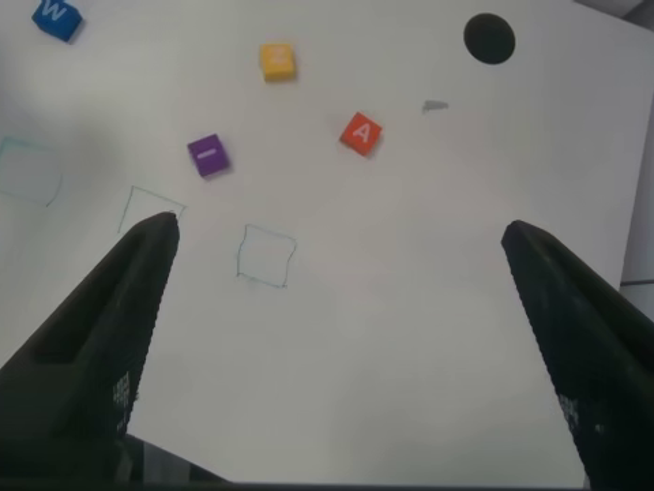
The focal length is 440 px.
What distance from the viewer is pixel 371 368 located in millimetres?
419

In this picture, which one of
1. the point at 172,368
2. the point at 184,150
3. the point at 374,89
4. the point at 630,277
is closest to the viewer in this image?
the point at 172,368

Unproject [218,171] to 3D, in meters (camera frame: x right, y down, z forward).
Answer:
(-0.101, -0.069, 0.406)

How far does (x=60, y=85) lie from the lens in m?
0.40

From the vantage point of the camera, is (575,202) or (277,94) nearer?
(277,94)

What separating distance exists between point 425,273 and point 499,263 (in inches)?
3.12

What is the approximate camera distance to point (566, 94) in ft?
1.63

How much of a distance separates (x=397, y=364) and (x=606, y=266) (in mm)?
252

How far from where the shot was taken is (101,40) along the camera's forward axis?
1.356ft

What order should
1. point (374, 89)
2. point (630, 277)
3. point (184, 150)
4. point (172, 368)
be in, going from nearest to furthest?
point (172, 368) → point (184, 150) → point (374, 89) → point (630, 277)

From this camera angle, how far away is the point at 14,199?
0.38 metres

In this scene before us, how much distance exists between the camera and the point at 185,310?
39.6 cm

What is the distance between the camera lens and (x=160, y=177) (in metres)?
0.41

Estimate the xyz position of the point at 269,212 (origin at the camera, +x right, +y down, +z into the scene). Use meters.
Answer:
(-0.056, -0.032, 0.421)

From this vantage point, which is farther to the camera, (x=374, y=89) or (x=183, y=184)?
(x=374, y=89)

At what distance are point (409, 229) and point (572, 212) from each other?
18.3 centimetres

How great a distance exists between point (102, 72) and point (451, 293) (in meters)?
0.40

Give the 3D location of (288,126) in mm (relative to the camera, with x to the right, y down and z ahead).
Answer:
(-39, -117, 435)

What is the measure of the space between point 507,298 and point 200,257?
30.5 centimetres

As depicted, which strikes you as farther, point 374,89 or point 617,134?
point 617,134

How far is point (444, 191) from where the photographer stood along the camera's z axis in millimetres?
456

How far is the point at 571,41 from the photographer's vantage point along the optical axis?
506 mm

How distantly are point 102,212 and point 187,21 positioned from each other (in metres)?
0.21
